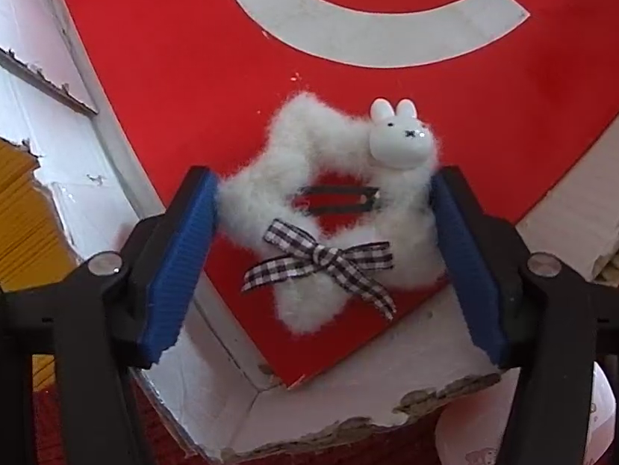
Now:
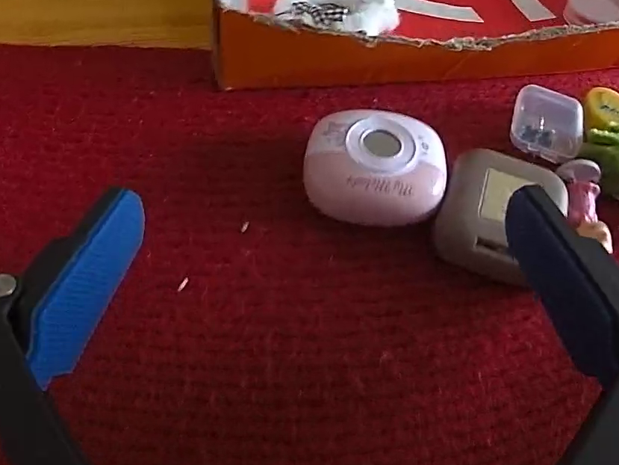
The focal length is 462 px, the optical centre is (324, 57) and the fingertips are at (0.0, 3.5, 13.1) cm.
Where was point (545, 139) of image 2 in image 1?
out of view
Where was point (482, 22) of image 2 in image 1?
[528, 15]
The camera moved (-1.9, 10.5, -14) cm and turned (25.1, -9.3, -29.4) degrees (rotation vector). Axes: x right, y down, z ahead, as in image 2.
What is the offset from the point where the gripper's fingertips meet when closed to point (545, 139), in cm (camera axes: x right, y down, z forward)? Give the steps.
Same point in image 1: out of view, so can't triangulate
Estimated depth ≈ 18.4 cm
Right of the camera ≈ 9.7 cm
Down from the camera ≈ 3.6 cm
From the fingertips = (right, down, depth) − fingertips = (9.7, 3.6, 18.4) − (0.0, 3.5, 13.1) = (9.7, 0.1, 5.3) cm
Between the fingers? no
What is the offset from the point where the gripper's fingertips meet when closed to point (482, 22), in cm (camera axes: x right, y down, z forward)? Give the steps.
Same point in image 1: (528, 15)
Lens distortion: large, but it has little effect on this depth
Without the rotation = (528, 15) rotated by (-25.1, 9.3, 29.4) degrees = (589, 378)
Parallax in y = 378 − 22 = 356 px
Pixels from centre = 378 − 57 = 321 px
Depth = (focal length × move down − pixels from centre × move ahead) / parallax = (462 × 10.5 − 321 × (-14)) / 356 = (4851 − (-4494)) / 356 = 9345 / 356 = 26.2 cm
Right of the camera ≈ 9.4 cm
Down from the camera ≈ -2.1 cm
From the fingertips = (right, down, depth) − fingertips = (9.4, -2.1, 26.2) − (0.0, 3.5, 13.1) = (9.4, -5.6, 13.1) cm
Between the fingers? no
